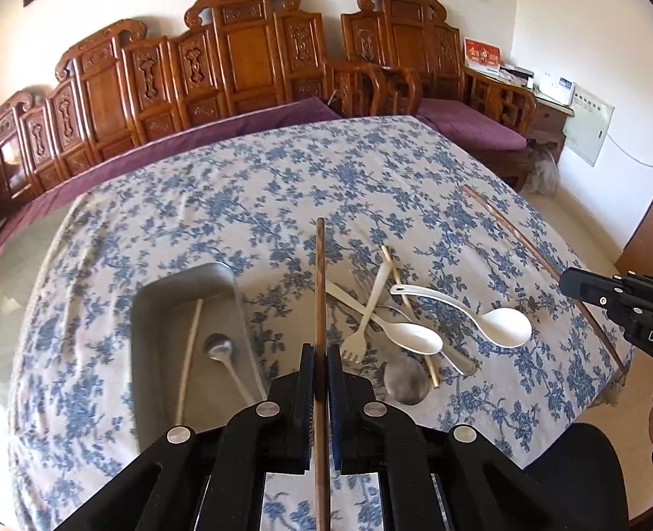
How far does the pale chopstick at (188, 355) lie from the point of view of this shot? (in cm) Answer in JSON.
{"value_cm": 27.5}

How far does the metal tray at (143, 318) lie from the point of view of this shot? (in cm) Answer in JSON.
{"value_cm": 27.2}

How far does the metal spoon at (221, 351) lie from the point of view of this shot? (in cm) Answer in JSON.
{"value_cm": 27.9}

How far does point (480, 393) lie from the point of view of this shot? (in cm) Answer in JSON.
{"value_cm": 24.2}

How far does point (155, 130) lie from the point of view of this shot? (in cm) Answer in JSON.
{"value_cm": 105.5}

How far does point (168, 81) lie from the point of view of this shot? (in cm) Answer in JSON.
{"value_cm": 95.5}

